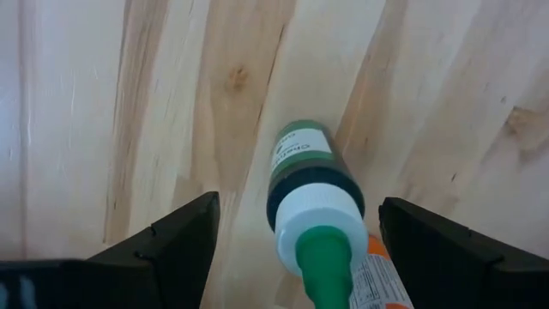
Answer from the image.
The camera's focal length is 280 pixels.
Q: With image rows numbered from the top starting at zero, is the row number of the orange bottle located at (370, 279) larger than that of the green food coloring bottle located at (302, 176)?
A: yes
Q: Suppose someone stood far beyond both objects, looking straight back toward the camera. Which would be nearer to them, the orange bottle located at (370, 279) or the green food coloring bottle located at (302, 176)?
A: the orange bottle
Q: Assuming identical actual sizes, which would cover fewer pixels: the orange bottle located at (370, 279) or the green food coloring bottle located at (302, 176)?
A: the orange bottle
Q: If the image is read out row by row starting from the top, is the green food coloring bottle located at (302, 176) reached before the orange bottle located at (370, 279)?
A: yes
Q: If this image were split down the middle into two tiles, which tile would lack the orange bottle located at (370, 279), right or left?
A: left
